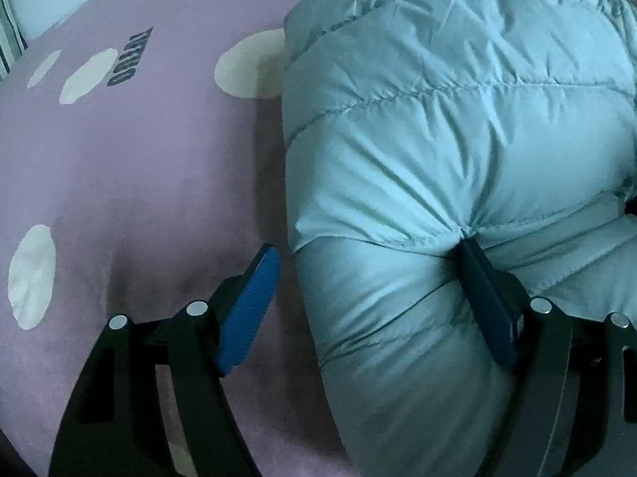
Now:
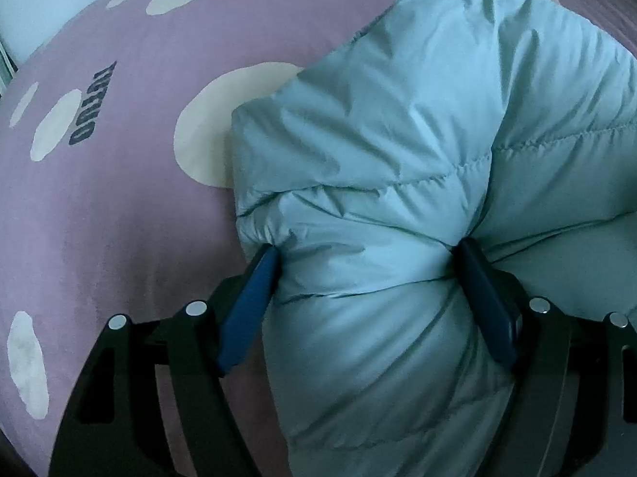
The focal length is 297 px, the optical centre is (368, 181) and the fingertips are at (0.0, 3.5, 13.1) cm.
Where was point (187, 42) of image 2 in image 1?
[220, 15]
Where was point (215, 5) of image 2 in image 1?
out of view
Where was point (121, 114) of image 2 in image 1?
[160, 63]
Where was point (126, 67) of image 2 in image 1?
[163, 31]
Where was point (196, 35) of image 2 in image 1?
[227, 11]
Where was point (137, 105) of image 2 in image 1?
[175, 57]
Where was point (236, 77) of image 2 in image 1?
[263, 38]
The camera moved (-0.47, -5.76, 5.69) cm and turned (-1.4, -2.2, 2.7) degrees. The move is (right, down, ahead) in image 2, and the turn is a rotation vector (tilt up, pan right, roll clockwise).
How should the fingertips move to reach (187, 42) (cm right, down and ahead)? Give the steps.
Same point in image 1: (220, 15)
Lens distortion: large, but it has little effect on this depth
Corrected for the turn = (220, 15) rotated by (1.4, 2.2, -2.7) degrees = (224, 15)
Disparity in x = 224 - 187 = 37 px
Pixels from centre = 224 - 368 = -144 px
Depth = (focal length * move right - pixels from centre * move ahead) / disparity = (297 * (-0.47) - (-144) * 5.69) / 37 = (-139.59 - (-819.36)) / 37 = 679.77 / 37 = 18.4 cm
Right of the camera ~ -14.3 cm
Down from the camera ~ -11.0 cm
From the fingertips = (right, down, depth) - fingertips = (-14.3, -11.0, 18.4) - (0.0, 3.5, 13.1) = (-14.3, -14.5, 5.3) cm
Would the fingertips close on that exact spot? no
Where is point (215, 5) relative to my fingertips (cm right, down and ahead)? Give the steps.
Same point in image 1: out of view, so can't triangulate
Depth by eye ~ 21.6 cm
Right of the camera ~ -14.4 cm
Down from the camera ~ -16.6 cm
From the fingertips = (right, down, depth) - fingertips = (-14.4, -16.6, 21.6) - (0.0, 3.5, 13.1) = (-14.4, -20.1, 8.5) cm
Would the fingertips close on that exact spot? no
